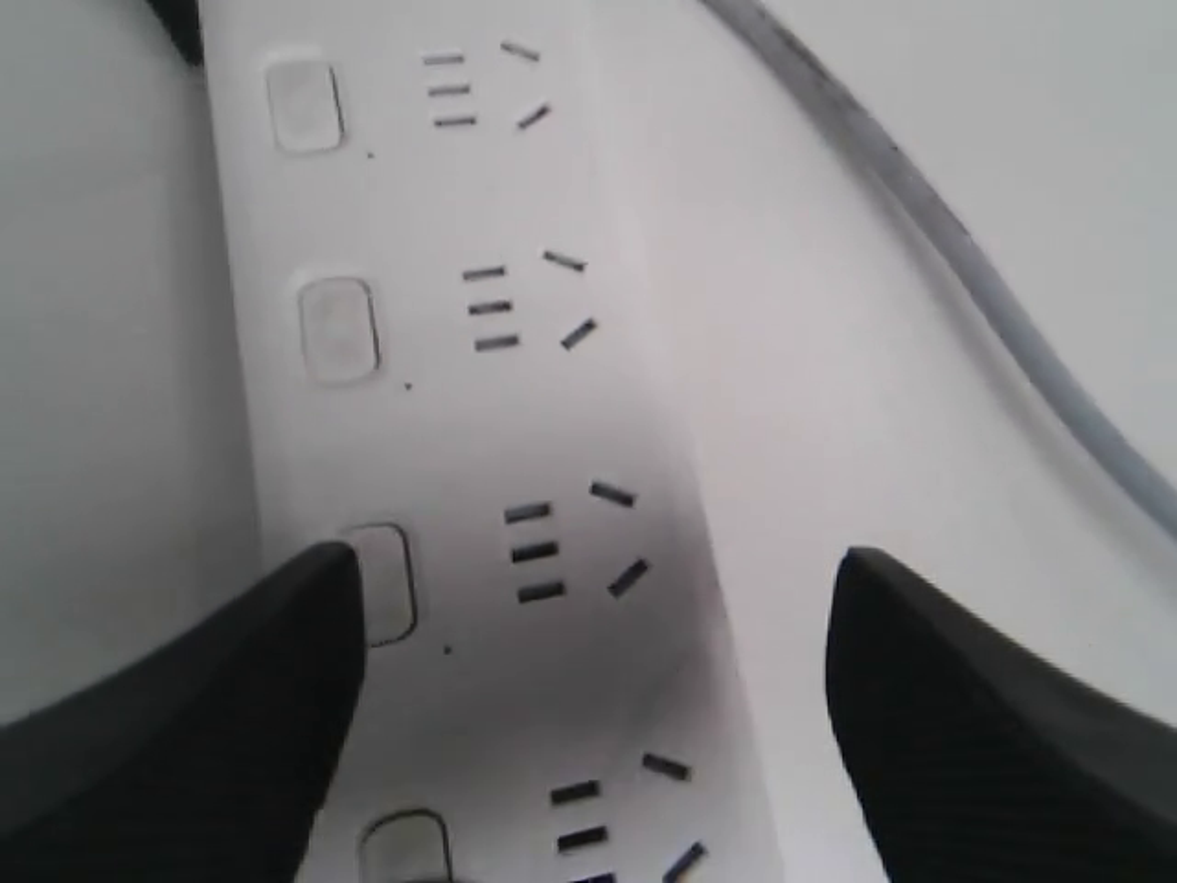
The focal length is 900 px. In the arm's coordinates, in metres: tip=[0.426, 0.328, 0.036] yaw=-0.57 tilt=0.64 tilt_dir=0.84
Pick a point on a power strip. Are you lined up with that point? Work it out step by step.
Power strip: at (455, 376)
Going straight down, the gripper lands at: (573, 656)
Error right in the picture ~ -0.021 m
Error up in the picture ~ 0.046 m
Picture right, in the arm's axes = (cos(yaw), sin(yaw)) = (cos(-0.57), sin(-0.57)) = (0.842, -0.540)
Picture up, in the arm's axes = (-sin(yaw), cos(yaw)) = (0.540, 0.842)
Move = error right * picture right + error up * picture up = -0.021 * (0.842, -0.540) + 0.046 * (0.540, 0.842) = (0.007, 0.050) m
Target = tip + move = (0.426, 0.328) + (0.007, 0.050) = (0.433, 0.378) m
Length of the move = sqrt(0.007**2 + 0.050**2) = 0.050 m
Lined up (within 0.02 m)? 0.050 >= 0.02, so no
